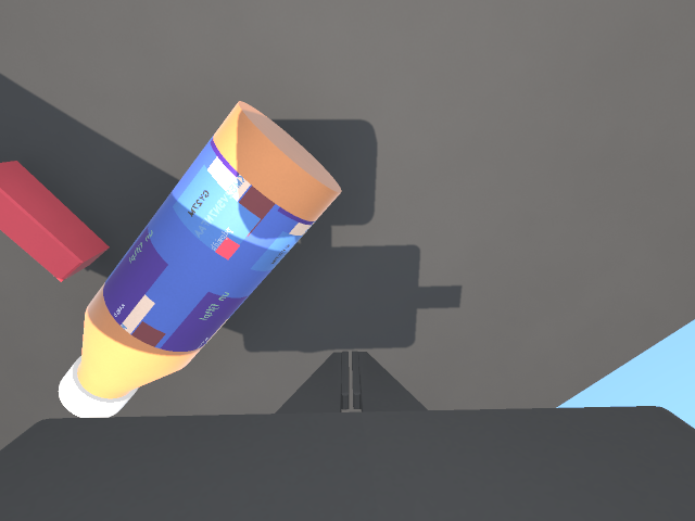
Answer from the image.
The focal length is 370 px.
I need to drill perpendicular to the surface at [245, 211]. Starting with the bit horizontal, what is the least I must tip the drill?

86°

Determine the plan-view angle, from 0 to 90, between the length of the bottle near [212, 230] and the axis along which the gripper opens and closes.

47°

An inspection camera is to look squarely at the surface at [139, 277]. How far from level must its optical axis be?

59°

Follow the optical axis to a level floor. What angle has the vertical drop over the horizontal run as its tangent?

69°

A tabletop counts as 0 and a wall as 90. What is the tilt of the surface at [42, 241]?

0°

